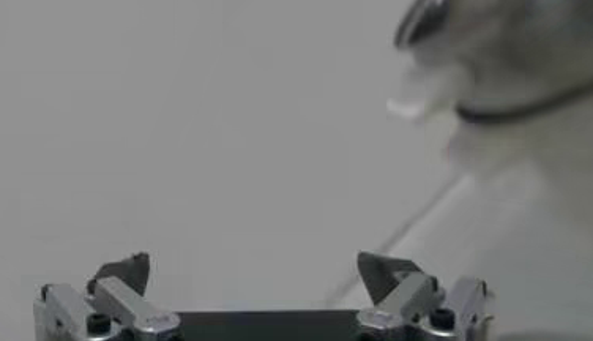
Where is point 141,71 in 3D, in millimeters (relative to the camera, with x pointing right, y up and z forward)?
(-194, 123, 623)

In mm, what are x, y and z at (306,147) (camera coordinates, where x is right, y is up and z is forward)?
(11, 29, 660)

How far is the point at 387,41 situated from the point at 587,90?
380 mm

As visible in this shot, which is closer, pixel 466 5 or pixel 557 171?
pixel 557 171

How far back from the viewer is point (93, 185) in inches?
25.35

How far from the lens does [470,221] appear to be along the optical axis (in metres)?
0.586

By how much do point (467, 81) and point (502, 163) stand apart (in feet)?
0.216

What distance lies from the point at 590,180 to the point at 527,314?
0.445 ft

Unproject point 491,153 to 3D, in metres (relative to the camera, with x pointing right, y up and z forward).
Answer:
(0.128, 0.012, 0.364)

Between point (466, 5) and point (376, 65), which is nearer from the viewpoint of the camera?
point (466, 5)

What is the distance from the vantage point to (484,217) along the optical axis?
0.573m

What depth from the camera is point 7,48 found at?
601mm

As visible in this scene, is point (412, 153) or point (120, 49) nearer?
point (120, 49)

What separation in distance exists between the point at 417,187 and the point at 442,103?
355 millimetres

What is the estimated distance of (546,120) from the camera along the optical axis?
315mm

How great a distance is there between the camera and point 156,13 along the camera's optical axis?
611mm

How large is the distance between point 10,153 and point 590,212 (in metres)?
0.618

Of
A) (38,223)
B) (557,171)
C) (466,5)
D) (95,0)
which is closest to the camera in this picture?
(557,171)

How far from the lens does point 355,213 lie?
68.1 cm

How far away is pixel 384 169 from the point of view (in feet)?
2.212

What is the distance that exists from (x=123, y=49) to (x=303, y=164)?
26.8cm

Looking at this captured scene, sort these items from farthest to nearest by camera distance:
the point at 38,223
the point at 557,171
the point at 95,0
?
the point at 38,223
the point at 95,0
the point at 557,171

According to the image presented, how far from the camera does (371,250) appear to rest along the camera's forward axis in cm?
69.1
